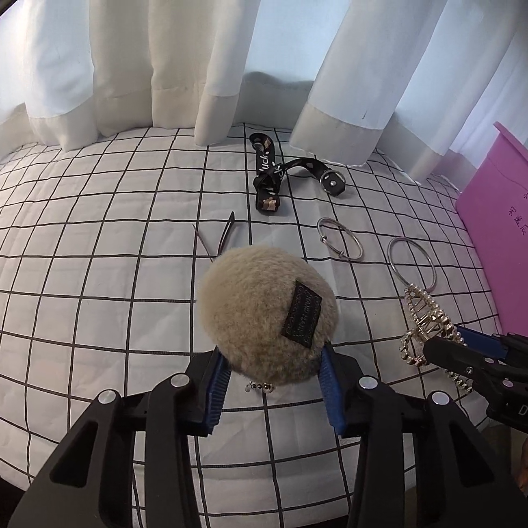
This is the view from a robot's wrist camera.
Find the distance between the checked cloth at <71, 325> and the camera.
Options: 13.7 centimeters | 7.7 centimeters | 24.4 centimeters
13.7 centimeters
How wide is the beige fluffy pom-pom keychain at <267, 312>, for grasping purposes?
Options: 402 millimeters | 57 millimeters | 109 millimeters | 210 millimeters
57 millimeters
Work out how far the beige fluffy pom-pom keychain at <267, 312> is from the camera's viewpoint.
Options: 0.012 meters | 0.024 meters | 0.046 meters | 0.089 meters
0.089 meters
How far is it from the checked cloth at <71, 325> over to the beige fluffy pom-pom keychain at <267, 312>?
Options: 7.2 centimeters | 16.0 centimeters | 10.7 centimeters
16.0 centimeters
